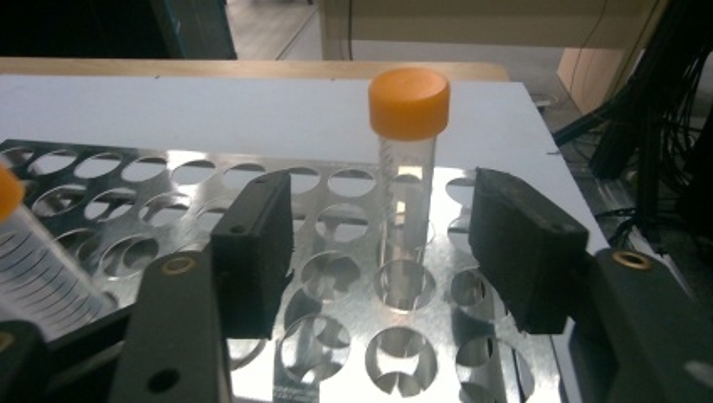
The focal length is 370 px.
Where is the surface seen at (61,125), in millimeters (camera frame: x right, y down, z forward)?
(-276, -72, 340)

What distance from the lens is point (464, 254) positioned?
4.74 inches

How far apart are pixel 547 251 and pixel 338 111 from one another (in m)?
0.29

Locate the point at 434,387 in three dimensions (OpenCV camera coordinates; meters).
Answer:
(0.019, 0.046, 0.090)

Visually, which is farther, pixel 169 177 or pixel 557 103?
pixel 557 103

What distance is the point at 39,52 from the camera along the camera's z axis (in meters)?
1.21

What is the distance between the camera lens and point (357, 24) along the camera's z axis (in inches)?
56.12

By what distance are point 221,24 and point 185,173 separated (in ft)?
6.52

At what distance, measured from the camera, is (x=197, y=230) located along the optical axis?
131 millimetres

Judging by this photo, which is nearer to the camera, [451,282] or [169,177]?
[451,282]

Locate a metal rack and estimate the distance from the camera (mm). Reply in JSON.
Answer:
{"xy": [169, 190], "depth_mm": 150}

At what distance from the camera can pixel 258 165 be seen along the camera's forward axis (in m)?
0.16

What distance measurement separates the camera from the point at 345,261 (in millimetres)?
121

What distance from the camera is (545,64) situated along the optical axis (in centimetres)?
200.7

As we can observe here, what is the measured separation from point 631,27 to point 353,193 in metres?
1.54

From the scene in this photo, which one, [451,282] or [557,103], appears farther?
[557,103]

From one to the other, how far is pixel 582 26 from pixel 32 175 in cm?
156.1

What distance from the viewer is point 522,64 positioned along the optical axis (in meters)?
2.01
